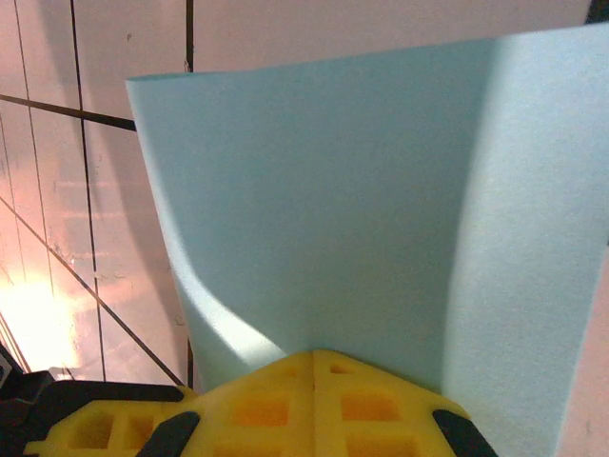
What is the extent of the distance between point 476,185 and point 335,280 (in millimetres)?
36

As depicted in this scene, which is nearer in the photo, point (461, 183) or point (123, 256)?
point (461, 183)

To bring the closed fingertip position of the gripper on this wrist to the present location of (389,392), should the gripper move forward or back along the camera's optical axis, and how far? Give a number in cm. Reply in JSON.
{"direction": "back", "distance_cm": 2.4}

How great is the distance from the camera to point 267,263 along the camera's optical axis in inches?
3.84

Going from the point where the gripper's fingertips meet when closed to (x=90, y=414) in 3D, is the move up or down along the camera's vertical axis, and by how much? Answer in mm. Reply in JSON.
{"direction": "down", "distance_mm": 17}

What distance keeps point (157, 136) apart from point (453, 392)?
106 mm

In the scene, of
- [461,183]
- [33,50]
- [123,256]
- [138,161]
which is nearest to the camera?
[461,183]

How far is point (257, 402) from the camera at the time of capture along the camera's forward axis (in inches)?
2.80

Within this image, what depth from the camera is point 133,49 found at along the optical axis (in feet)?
0.442

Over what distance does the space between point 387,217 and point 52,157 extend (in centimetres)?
23.6

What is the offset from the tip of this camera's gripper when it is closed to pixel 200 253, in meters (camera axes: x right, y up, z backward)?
(-0.035, 0.028, -0.024)

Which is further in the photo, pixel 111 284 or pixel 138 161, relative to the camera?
pixel 111 284

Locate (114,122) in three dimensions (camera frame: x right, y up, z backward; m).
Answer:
(-0.080, 0.046, -0.157)

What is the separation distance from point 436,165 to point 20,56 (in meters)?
0.289

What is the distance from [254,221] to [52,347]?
325 millimetres

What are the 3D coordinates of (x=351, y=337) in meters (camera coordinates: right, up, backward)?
(0.011, -0.024, -0.085)

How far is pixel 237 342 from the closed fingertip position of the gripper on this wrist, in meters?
0.033

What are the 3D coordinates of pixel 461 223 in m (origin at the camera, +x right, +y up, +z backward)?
(0.027, 0.002, -0.063)

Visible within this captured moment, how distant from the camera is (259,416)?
2.84 inches

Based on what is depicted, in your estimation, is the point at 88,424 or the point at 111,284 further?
the point at 111,284

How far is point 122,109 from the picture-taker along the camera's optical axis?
0.149m

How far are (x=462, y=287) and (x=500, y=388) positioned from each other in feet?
0.061

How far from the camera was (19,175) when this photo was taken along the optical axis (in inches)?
11.82

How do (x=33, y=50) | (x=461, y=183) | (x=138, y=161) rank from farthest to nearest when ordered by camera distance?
(x=33, y=50) > (x=138, y=161) > (x=461, y=183)

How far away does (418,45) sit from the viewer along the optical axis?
0.212 ft

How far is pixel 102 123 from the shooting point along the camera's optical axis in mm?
166

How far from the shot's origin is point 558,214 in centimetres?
5.5
